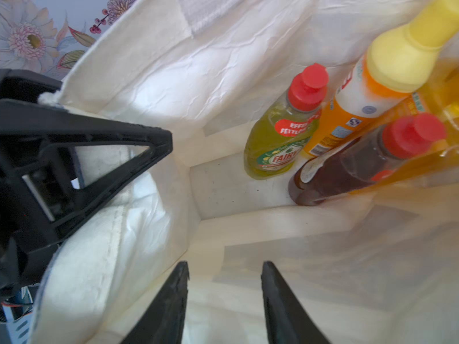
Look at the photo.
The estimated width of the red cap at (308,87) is 2.9 cm.
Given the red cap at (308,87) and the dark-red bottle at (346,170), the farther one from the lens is the dark-red bottle.
